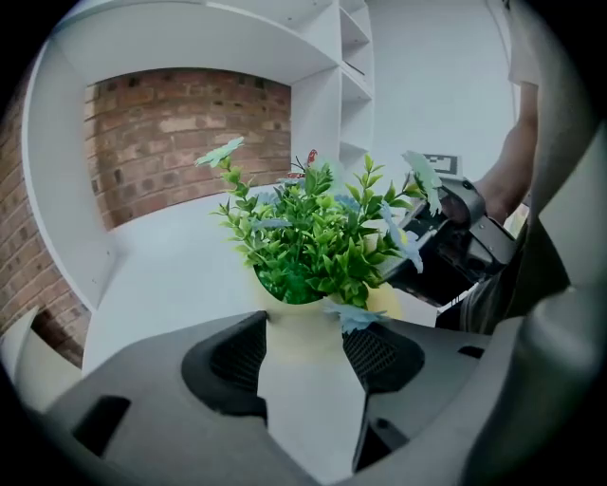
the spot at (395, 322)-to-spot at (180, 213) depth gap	29cm.
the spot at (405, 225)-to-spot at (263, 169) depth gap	46cm.
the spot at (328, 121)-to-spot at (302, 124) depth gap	7cm.
